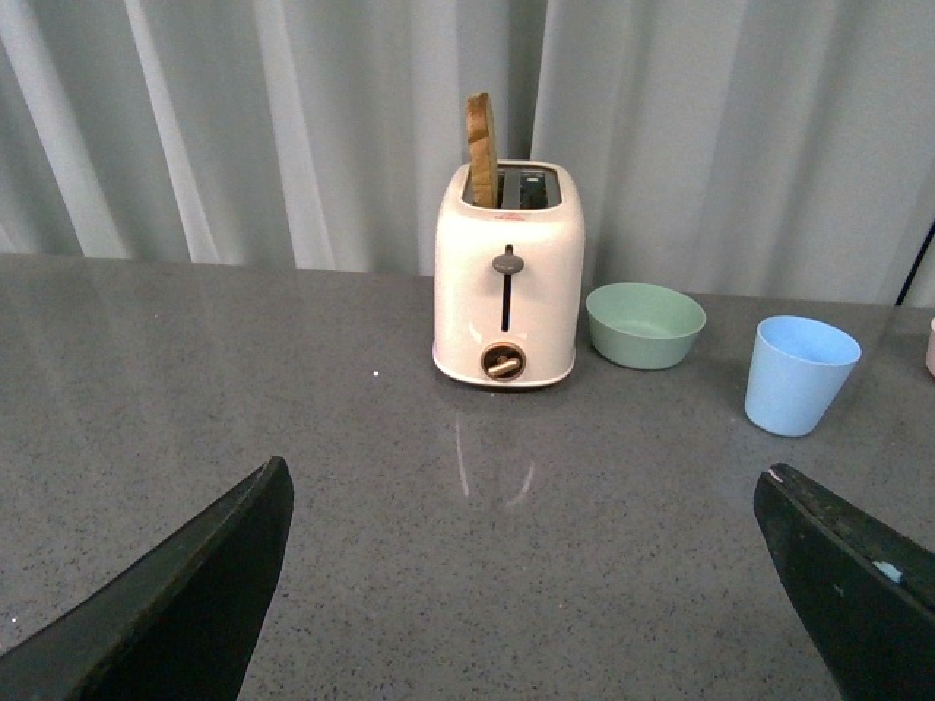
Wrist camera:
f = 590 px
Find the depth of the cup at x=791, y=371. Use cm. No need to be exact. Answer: 46 centimetres, roughly.
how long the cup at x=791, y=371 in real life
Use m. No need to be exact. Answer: 0.10 metres or so.
